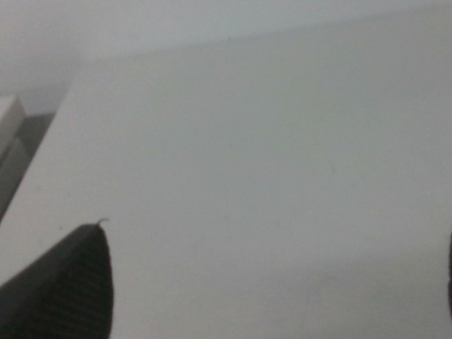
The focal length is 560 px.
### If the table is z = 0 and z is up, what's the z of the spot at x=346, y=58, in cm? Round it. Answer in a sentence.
Relative to the table, the height of the spot at x=346, y=58 is 0cm.

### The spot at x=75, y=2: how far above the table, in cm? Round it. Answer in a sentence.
The spot at x=75, y=2 is 7cm above the table.

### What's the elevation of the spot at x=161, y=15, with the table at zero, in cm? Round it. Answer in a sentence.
The spot at x=161, y=15 is 4cm above the table.

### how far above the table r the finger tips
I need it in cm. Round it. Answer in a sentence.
To bring its tips level with the table, the hand must descend 17cm.

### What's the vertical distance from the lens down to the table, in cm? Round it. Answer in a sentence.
The lens's height over the table is 26cm.

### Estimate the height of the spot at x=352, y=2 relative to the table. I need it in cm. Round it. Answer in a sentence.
The spot at x=352, y=2 is 2cm above the table.

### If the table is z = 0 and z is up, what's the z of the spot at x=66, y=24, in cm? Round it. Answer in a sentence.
Measured up from the table, the spot at x=66, y=24 is at 5cm.

